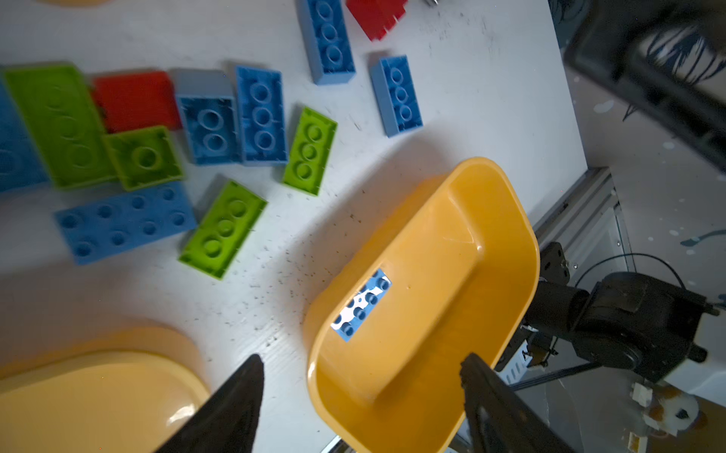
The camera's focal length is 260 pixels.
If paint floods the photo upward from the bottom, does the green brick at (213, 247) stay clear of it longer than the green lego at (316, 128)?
no

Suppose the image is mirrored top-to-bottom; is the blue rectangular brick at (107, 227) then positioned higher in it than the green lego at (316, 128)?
yes

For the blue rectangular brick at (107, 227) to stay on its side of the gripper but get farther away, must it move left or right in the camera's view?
left

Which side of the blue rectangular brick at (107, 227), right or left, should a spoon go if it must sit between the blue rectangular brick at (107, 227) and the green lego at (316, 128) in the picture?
right

